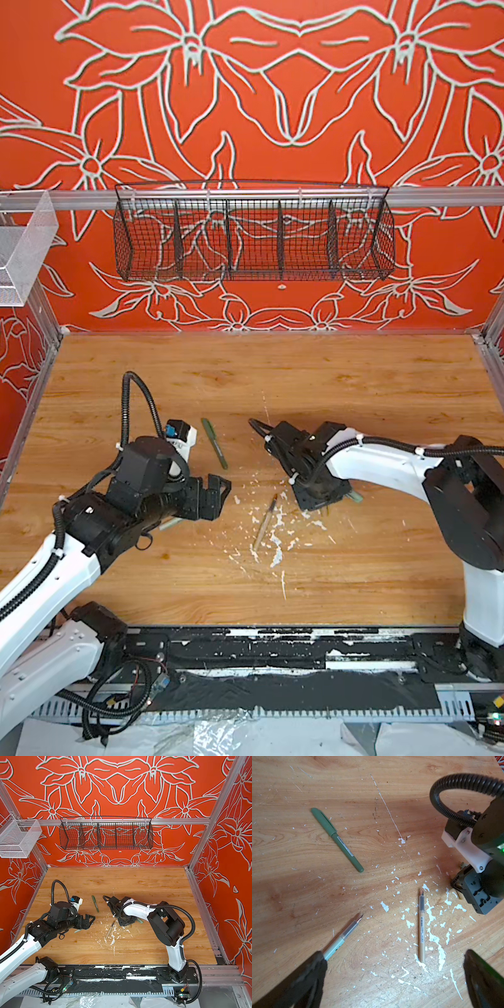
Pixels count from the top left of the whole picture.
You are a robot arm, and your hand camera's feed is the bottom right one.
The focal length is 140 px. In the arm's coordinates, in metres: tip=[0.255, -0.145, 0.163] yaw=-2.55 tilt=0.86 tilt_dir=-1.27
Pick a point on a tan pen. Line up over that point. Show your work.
Tan pen: at (421, 928)
Where the gripper would land: (361, 943)
Error right in the picture ≈ 0.107 m
Error up in the picture ≈ 0.021 m
Picture right, in the arm's axes = (cos(yaw), sin(yaw)) = (cos(-2.55), sin(-2.55)) = (-0.830, -0.558)
Picture up, in the arm's axes = (-sin(yaw), cos(yaw)) = (0.558, -0.830)
Move = error right × picture right + error up × picture up = 0.107 × (-0.830, -0.558) + 0.021 × (0.558, -0.830) = (-0.077, -0.077) m
Target = tip + move = (0.255, -0.145) + (-0.077, -0.077) = (0.178, -0.222) m
Distance to move = √((-0.077)² + (-0.077)²) = 0.109 m
Already lined up (within 0.02 m)? 0.109 ≥ 0.02, so no
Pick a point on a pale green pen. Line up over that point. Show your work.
Pale green pen: at (343, 937)
Where the gripper would land: (361, 943)
Error right in the picture ≈ -0.028 m
Error up in the picture ≈ 0.008 m
Picture right, in the arm's axes = (cos(yaw), sin(yaw)) = (cos(-2.55), sin(-2.55)) = (-0.830, -0.558)
Picture up, in the arm's axes = (-sin(yaw), cos(yaw)) = (0.558, -0.830)
Move = error right × picture right + error up × picture up = -0.028 × (-0.830, -0.558) + 0.008 × (0.558, -0.830) = (0.028, 0.009) m
Target = tip + move = (0.255, -0.145) + (0.028, 0.009) = (0.283, -0.136) m
Distance to move = √(0.028² + 0.009²) = 0.029 m
Already lined up (within 0.02 m)? 0.029 ≥ 0.02, so no
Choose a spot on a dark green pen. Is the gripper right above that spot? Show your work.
Dark green pen: at (338, 840)
Where the gripper would land: (361, 943)
Error right in the picture ≈ -0.054 m
Error up in the picture ≈ 0.162 m
Picture right, in the arm's axes = (cos(yaw), sin(yaw)) = (cos(-2.55), sin(-2.55)) = (-0.830, -0.558)
Picture up, in the arm's axes = (-sin(yaw), cos(yaw)) = (0.558, -0.830)
Move = error right × picture right + error up × picture up = -0.054 × (-0.830, -0.558) + 0.162 × (0.558, -0.830) = (0.135, -0.104) m
Target = tip + move = (0.255, -0.145) + (0.135, -0.104) = (0.390, -0.249) m
Distance to move = √(0.135² + (-0.104)²) = 0.170 m
Lined up (within 0.02 m)? 0.170 ≥ 0.02, so no
